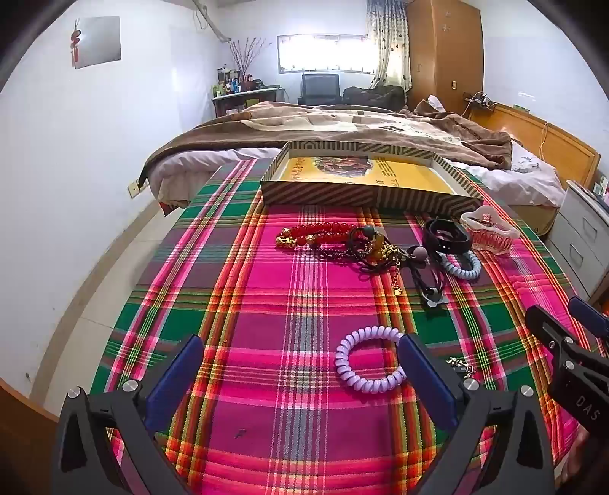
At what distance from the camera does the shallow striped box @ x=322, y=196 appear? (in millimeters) about 293 millimeters
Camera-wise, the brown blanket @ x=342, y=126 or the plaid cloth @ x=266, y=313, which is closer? the plaid cloth
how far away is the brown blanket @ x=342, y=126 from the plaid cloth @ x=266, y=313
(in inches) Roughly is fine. about 41 inches
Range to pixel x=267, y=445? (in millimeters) about 109 millimeters
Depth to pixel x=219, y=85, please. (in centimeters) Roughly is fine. about 190 centimeters
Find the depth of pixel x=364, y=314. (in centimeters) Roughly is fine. about 18 centimeters
